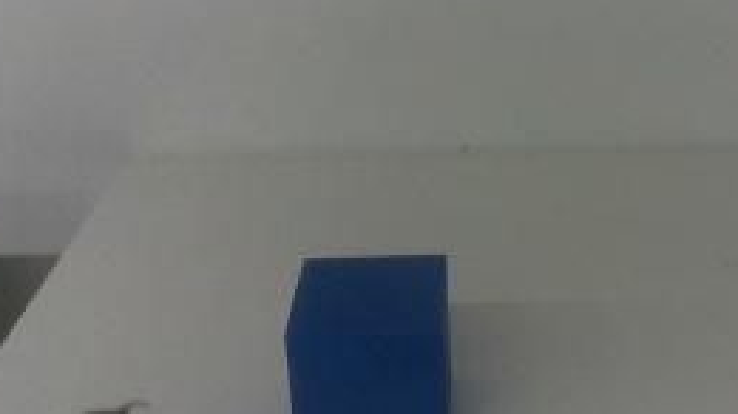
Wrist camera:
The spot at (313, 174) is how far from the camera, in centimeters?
63.8

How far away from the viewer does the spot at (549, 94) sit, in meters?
0.628

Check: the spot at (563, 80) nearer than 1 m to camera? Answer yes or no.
yes

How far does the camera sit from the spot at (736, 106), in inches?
24.4

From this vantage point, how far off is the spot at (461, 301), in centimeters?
52.1

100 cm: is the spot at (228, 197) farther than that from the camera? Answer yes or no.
no

